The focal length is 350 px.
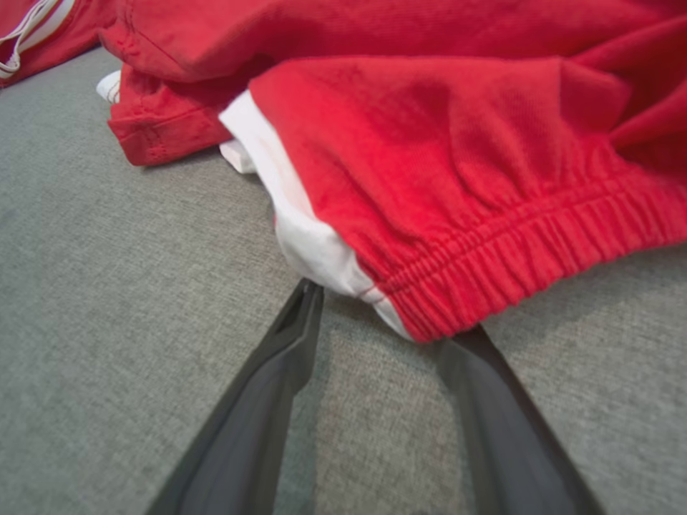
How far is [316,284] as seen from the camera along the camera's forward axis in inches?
3.89

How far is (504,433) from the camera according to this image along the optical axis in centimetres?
6.3

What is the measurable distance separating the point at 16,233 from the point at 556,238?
0.211 m

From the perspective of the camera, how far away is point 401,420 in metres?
0.082

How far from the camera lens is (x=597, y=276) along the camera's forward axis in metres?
0.091

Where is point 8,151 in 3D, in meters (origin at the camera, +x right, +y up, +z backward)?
(-0.196, 0.062, -0.208)

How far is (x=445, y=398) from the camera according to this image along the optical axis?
8.3cm

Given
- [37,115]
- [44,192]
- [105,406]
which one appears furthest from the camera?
[37,115]

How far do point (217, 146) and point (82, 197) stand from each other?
6.5 cm

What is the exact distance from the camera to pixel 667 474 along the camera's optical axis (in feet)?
0.213

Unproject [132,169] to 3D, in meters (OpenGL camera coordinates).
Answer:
(-0.097, 0.041, -0.166)

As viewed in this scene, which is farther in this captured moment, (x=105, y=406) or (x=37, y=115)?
(x=37, y=115)

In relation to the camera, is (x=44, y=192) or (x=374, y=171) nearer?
(x=374, y=171)

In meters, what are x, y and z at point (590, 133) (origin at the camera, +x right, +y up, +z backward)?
(0.065, 0.033, -0.089)

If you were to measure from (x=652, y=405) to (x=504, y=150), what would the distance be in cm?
6.6

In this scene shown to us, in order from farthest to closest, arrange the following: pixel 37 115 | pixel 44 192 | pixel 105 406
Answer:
pixel 37 115, pixel 44 192, pixel 105 406

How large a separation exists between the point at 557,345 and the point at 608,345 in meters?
0.012

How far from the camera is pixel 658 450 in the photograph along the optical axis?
0.221ft

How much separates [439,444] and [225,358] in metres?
0.061

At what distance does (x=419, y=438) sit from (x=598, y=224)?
66 mm

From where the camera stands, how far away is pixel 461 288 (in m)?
0.081

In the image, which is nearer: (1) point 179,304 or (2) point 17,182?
(1) point 179,304

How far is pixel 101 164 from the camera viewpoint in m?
0.175
